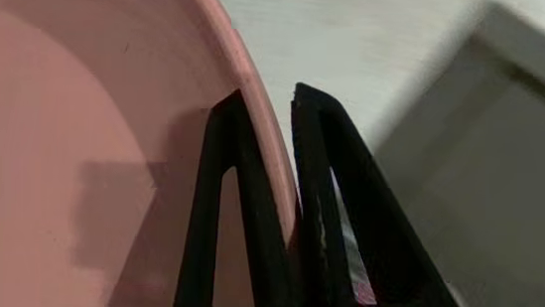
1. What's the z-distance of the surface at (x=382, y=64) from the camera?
In this image, the depth of the surface at (x=382, y=64) is roughly 41 cm.
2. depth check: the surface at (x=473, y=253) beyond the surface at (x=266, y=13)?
Yes.
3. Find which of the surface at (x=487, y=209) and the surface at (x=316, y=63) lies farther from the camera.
Between the surface at (x=316, y=63) and the surface at (x=487, y=209), the one that lies farther from the camera is the surface at (x=487, y=209).
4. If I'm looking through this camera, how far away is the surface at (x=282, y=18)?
The z-distance from the camera to the surface at (x=282, y=18) is 42 cm.
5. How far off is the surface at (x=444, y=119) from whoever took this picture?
The surface at (x=444, y=119) has a depth from the camera of 64 cm.
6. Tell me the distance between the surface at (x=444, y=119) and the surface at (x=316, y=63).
The real-world distance between the surface at (x=444, y=119) and the surface at (x=316, y=63) is approximately 28 cm.
